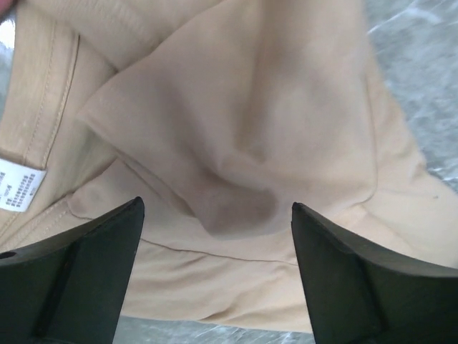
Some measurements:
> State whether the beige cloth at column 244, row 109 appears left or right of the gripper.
right
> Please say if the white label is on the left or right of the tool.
left
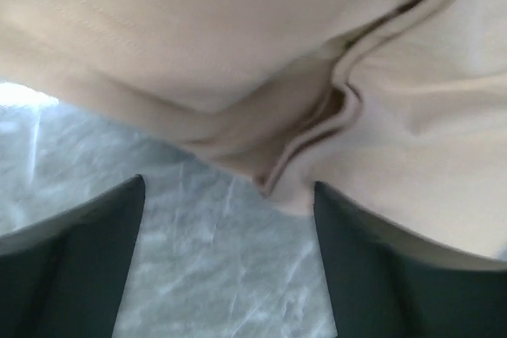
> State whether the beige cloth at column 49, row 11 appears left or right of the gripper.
left
